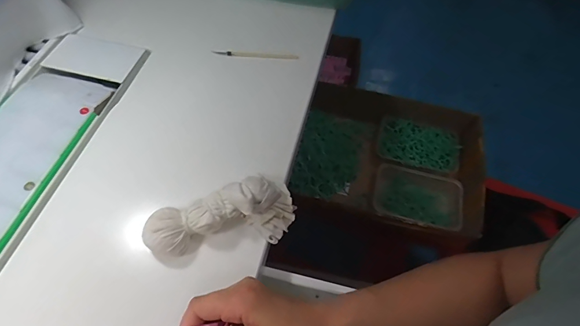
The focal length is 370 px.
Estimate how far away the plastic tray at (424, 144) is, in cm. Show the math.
Edge pixels: (378, 136), (459, 153)
Physical size ≈ 17.4 cm
Size in the image = √((459 − 378)² + (153 − 136)²) = 83 px
Distance = focal length × physical size / size in the image = 370 × 17.4 / 83 = 77.6 cm
